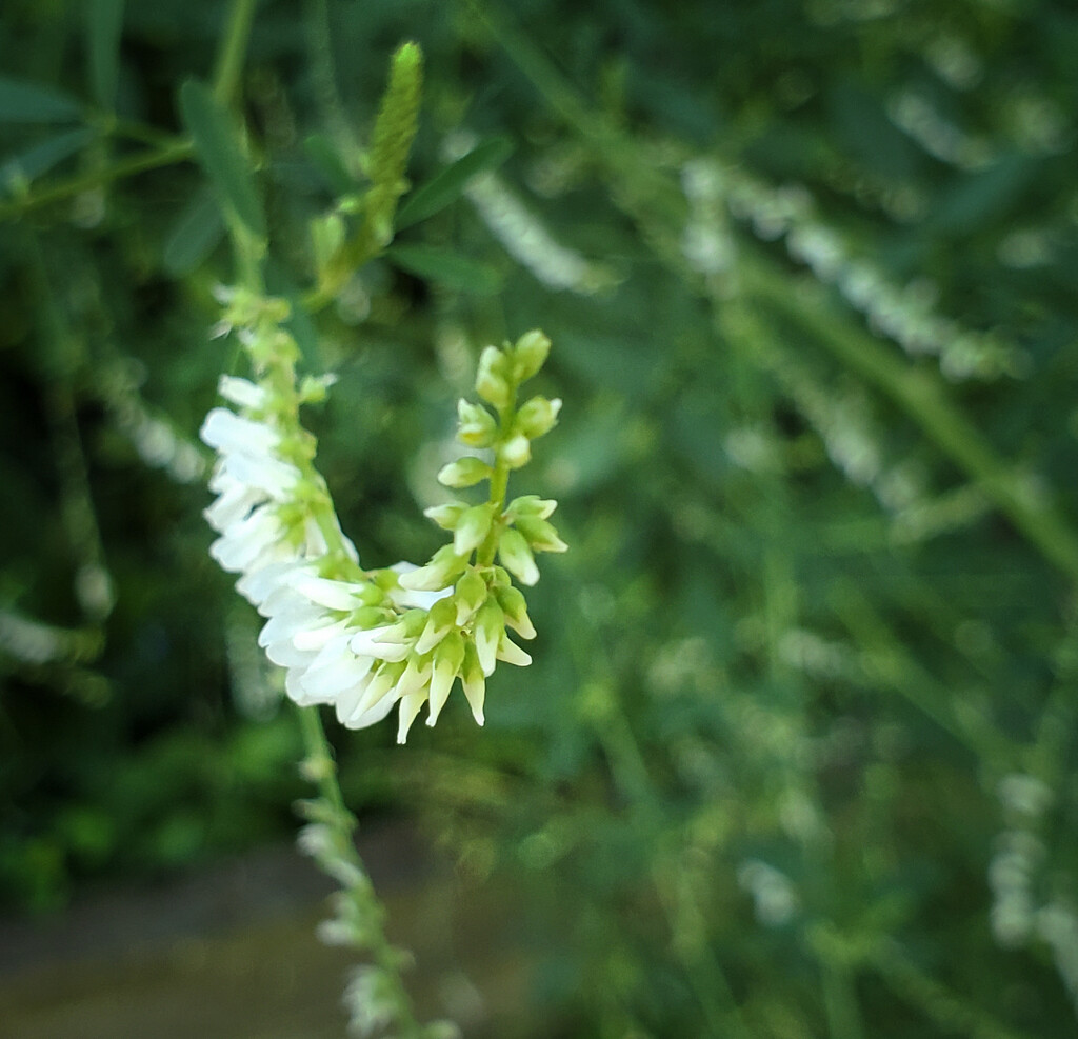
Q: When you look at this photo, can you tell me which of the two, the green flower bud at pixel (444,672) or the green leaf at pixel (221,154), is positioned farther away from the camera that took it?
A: Between the green flower bud at pixel (444,672) and the green leaf at pixel (221,154), the greater distance from the camera belongs to the green leaf.
